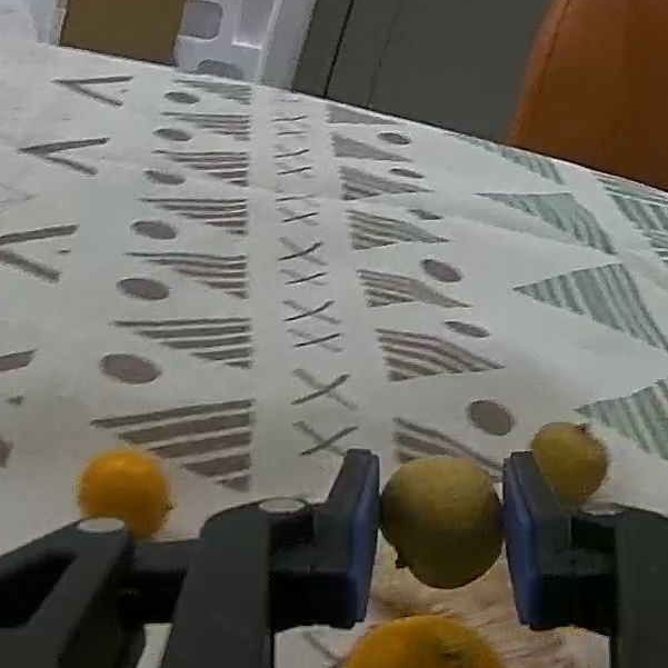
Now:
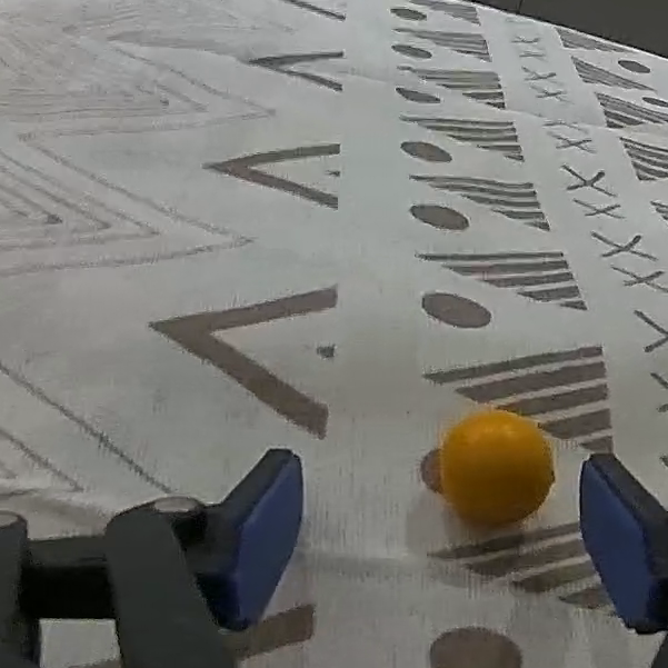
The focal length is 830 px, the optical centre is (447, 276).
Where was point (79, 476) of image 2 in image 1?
out of view
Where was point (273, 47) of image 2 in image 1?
[47, 135]
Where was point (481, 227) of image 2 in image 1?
[179, 296]
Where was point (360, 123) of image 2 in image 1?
[102, 206]
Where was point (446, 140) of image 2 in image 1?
[176, 218]
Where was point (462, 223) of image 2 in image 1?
[163, 294]
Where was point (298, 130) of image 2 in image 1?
[45, 213]
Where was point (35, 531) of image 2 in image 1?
out of view
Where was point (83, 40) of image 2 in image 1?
out of view
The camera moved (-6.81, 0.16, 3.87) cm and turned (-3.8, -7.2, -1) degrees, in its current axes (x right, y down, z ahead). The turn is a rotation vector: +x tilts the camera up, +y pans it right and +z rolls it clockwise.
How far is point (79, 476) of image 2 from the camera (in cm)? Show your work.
In image 1: out of view, so can't triangulate
Estimated depth ≈ 14.6 cm
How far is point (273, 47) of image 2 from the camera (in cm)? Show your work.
In image 1: (47, 135)
Lens distortion: too large to triangulate
Estimated depth ≈ 32.4 cm
